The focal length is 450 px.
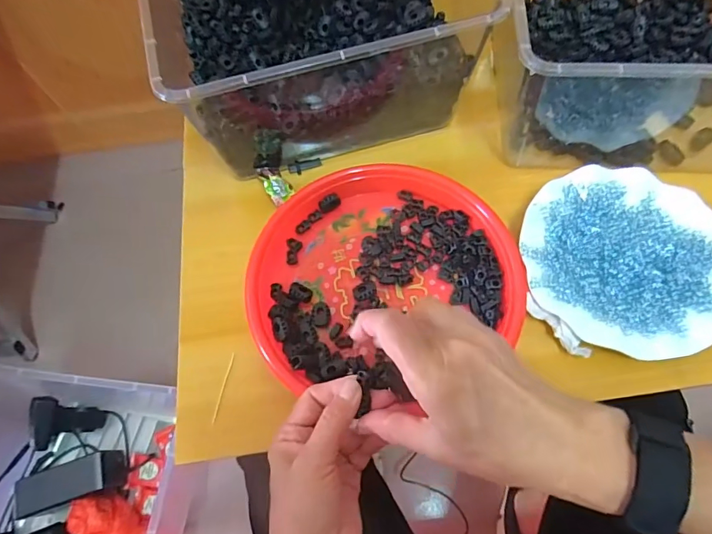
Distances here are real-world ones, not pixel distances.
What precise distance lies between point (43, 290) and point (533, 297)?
42.84 inches

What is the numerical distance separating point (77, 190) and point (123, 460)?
0.77 m

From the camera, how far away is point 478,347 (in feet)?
0.82

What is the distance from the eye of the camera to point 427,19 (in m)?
0.47

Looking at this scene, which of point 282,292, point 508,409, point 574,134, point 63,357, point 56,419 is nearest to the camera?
point 508,409

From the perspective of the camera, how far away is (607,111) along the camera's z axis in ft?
1.58

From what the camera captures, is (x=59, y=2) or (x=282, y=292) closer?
(x=282, y=292)

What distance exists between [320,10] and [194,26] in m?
0.14

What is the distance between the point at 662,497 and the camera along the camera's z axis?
215 millimetres

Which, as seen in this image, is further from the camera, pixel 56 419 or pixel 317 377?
pixel 56 419

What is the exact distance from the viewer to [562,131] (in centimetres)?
46.3

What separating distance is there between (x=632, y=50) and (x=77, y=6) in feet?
3.06

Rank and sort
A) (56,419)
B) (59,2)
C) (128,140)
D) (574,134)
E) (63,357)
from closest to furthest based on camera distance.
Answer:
(574,134)
(56,419)
(59,2)
(63,357)
(128,140)

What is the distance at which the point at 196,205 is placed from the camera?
480 millimetres

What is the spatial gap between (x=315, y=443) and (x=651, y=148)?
44.7cm

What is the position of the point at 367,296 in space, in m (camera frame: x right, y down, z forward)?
(0.011, 0.026, 0.406)

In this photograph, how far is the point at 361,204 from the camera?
18.11 inches

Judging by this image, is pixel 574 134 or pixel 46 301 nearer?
pixel 574 134

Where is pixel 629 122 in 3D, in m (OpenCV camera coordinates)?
(0.290, -0.153, 0.474)

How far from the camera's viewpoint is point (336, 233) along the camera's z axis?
1.460ft

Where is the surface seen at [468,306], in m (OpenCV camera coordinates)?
(0.101, 0.035, 0.401)

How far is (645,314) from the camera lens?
1.246ft

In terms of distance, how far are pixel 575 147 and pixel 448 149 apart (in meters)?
0.14
